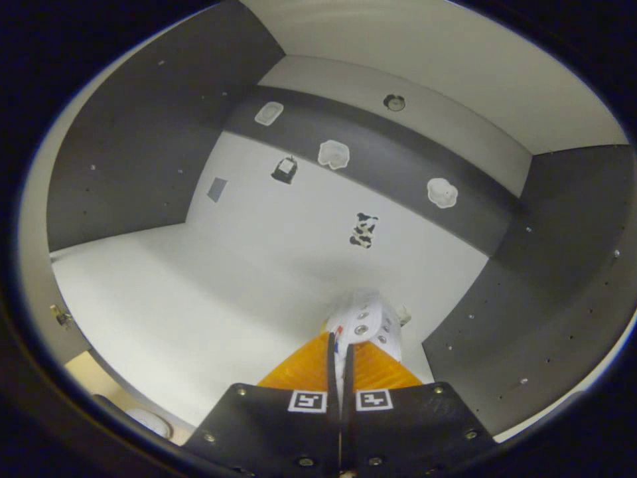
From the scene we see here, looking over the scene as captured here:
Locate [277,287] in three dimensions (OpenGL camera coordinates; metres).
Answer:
(-0.067, -0.087, -0.329)

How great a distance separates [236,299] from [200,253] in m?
0.121

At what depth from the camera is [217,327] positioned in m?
0.192

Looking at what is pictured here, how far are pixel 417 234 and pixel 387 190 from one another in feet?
0.272

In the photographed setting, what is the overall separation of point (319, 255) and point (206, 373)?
0.236 metres

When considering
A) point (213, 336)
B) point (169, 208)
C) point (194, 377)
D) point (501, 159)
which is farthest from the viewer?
point (169, 208)

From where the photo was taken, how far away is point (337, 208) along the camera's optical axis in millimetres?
299

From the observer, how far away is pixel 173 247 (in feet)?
0.920

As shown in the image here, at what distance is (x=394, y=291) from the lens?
30.0 cm

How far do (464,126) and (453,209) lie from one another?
0.516 ft

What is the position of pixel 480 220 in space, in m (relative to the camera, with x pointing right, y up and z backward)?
(0.241, 0.034, -0.250)

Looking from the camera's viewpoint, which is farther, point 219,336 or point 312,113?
point 312,113

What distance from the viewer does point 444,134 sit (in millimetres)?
239

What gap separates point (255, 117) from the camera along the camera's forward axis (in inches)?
10.96

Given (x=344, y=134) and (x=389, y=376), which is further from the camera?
(x=344, y=134)

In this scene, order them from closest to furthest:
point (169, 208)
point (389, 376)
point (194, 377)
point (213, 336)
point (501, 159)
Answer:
point (389, 376) < point (194, 377) < point (213, 336) < point (501, 159) < point (169, 208)

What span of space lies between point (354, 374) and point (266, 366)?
0.418 feet

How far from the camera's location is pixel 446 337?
246mm

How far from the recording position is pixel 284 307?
0.290 meters

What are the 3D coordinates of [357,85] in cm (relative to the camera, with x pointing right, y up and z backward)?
(5.2, 26.9, -24.4)

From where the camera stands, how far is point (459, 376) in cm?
16.3

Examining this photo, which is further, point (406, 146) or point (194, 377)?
point (406, 146)

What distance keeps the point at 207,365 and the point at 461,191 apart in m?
0.387
